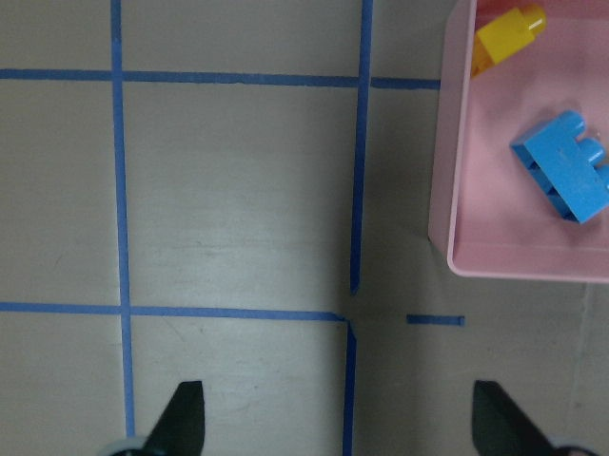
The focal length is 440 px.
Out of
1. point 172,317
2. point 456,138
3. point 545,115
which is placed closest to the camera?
point 456,138

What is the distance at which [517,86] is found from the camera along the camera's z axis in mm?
420

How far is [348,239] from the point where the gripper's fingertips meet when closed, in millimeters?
295

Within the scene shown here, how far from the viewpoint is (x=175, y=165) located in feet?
1.455

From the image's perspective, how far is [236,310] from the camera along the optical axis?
46.3 cm

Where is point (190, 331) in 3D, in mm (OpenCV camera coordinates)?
(-123, 108, 468)

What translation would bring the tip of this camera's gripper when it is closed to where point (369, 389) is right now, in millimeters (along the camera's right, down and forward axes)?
(55, 114, 313)

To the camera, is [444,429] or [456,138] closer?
[456,138]

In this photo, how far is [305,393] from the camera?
475 millimetres

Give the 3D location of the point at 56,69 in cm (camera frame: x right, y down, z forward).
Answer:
(-24.6, -15.8, 43.2)

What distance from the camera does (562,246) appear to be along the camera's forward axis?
17.39 inches

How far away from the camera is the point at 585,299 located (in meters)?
0.452

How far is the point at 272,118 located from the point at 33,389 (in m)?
0.392

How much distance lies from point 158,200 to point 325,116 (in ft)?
0.620

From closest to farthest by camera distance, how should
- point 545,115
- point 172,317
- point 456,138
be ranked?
point 456,138
point 545,115
point 172,317

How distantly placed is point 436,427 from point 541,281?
192 millimetres

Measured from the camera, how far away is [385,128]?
433 millimetres

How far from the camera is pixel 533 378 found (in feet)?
1.528

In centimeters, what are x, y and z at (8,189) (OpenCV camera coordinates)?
(-30.6, -4.1, 45.1)

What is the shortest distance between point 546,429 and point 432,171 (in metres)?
0.308

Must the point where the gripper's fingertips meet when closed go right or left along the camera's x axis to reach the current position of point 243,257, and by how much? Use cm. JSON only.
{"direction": "left", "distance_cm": 7.8}

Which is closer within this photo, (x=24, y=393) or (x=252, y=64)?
(x=252, y=64)

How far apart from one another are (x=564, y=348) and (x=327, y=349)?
24.7 cm

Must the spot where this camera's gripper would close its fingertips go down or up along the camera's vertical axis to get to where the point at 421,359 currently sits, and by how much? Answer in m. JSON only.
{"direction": "down", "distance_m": 0.080}

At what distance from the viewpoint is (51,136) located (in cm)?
44.2

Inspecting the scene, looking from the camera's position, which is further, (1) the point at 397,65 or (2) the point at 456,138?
(1) the point at 397,65

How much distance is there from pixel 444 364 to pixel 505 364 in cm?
6.4
